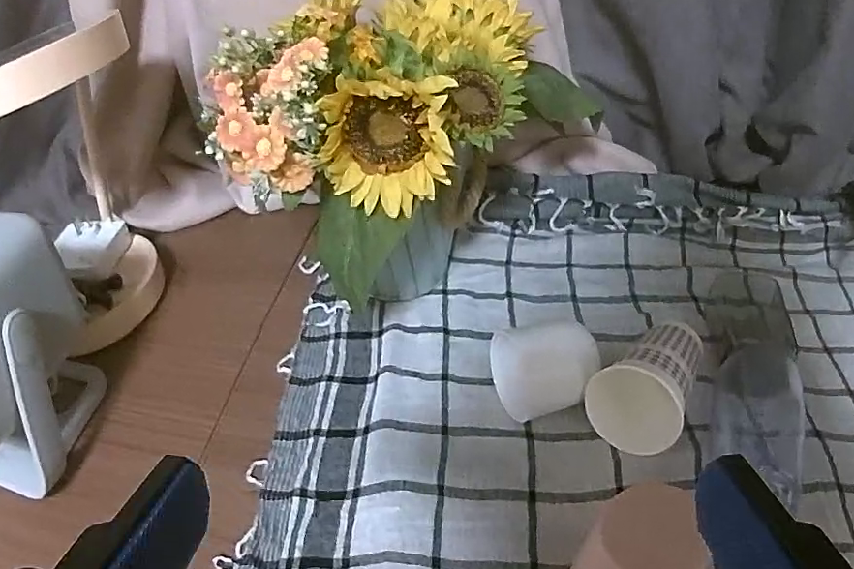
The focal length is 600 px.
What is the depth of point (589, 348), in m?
0.411
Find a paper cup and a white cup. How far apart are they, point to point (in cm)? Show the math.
Paper cup: at (638, 396), depth ≈ 37.9 cm
White cup: at (541, 366), depth ≈ 40.1 cm
Difference across the image ≈ 6.6 cm
Depth difference = 40.1 - 37.9 = 2.2 cm
Distance = √(difference across the image² + depth difference²) = √(6.6² + 2.2²) = 7.0 cm
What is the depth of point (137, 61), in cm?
59.2
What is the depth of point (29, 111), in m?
0.615
